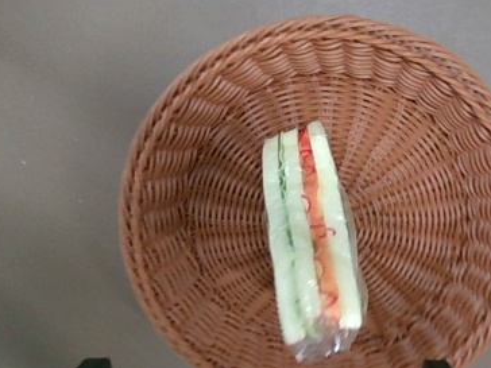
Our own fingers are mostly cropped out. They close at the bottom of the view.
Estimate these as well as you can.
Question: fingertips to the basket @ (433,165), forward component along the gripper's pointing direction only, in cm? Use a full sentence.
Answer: The approach-axis offset between the TCP and the basket @ (433,165) is 24 cm.

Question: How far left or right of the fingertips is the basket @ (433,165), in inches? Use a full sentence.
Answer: To be in line with the basket @ (433,165), the fingertips should slide 4 in to the right.

